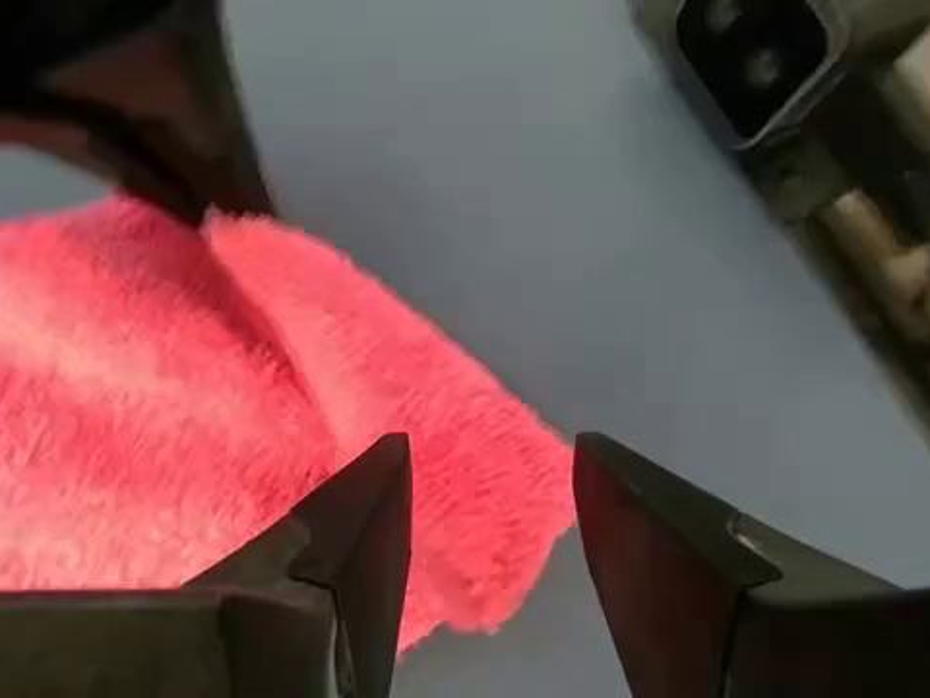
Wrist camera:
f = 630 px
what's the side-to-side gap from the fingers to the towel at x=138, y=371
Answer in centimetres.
8.6 centimeters to the left.
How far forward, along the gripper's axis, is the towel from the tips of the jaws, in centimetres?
5.2 centimeters.
